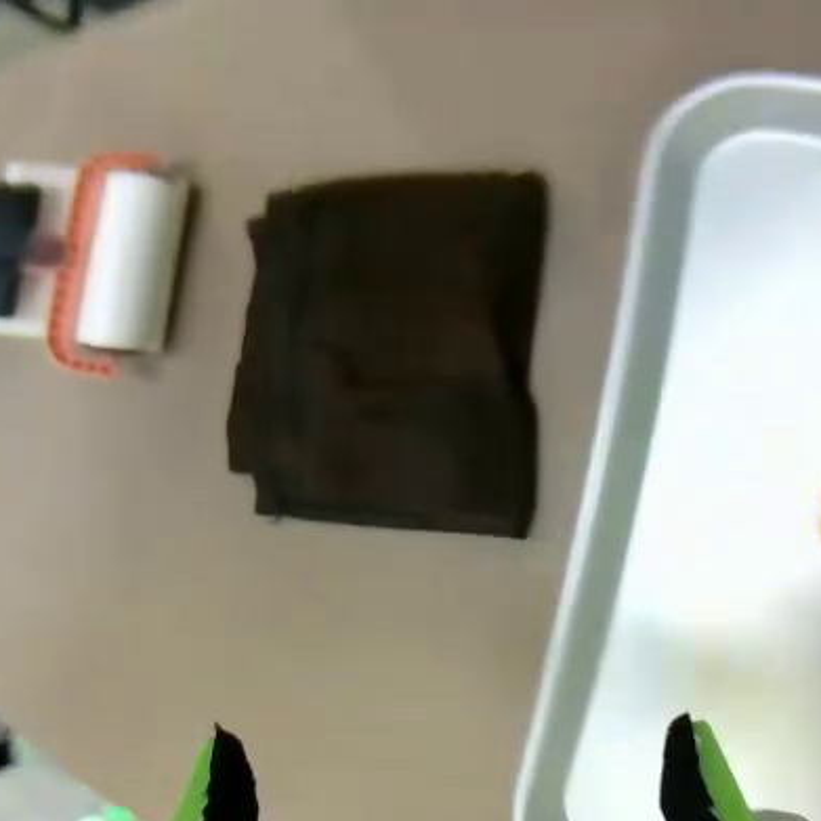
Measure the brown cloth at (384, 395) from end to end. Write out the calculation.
Physical span ≈ 17.1 cm
Opposite edges: (379, 524), (393, 176)
Span in pixels = √((393 - 379)² + (524 - 176)²) = 348 px
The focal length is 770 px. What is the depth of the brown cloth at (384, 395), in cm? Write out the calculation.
Distance = focal length × physical span / span in pixels = 770 × 17.1 / 348 = 37.8 cm
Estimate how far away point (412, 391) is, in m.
0.344
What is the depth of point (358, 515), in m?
0.374
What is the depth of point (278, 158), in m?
0.393
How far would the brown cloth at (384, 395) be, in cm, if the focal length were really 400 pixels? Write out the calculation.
Distance = focal length × physical span / span in pixels = 400 × 17.1 / 348 = 19.7 cm
